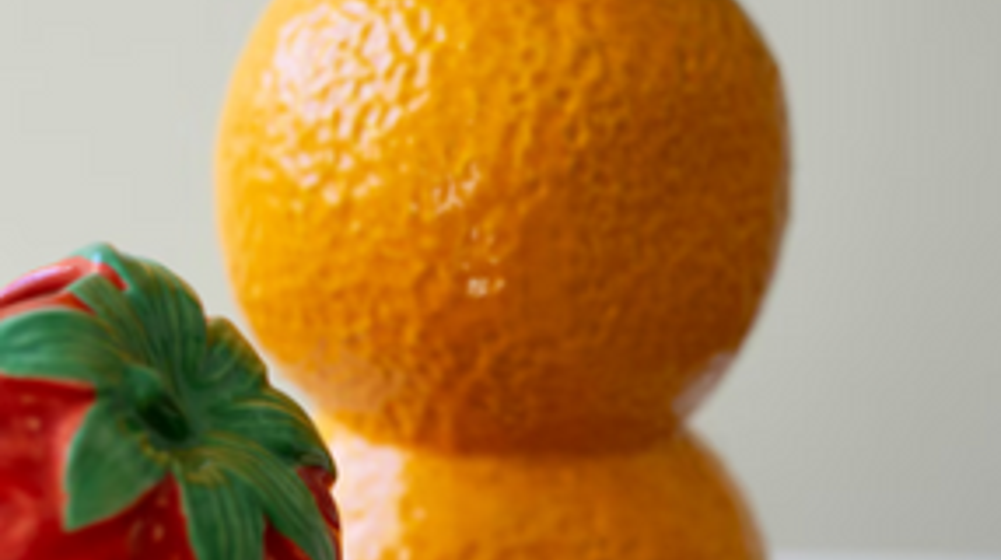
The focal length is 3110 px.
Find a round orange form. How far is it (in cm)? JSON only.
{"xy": [505, 194], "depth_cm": 54.4}
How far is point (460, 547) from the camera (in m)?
0.579
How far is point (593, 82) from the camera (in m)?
0.545
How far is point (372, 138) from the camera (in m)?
0.547
